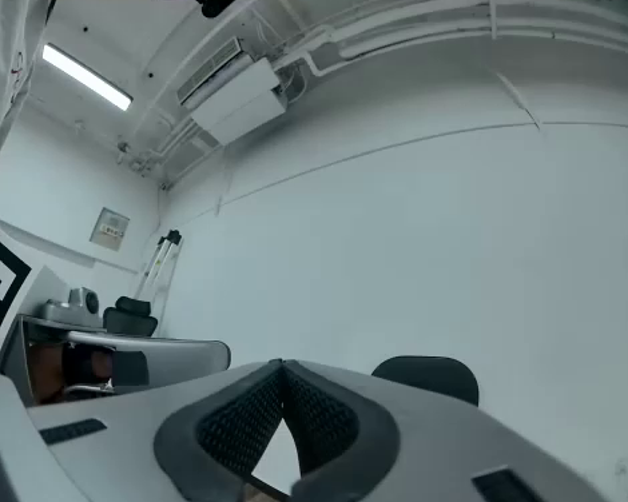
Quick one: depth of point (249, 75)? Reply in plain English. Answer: Point (249, 75) has a depth from the camera of 3.9 ft.
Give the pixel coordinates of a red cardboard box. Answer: The camera can't see the red cardboard box from here.
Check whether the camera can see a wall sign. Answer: yes
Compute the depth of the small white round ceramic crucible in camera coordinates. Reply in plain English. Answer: I can't answer that: there isn't a small white round ceramic crucible in the photo.
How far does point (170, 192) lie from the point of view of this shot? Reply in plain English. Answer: Along the camera's viewing axis, point (170, 192) is 8.3 ft out.
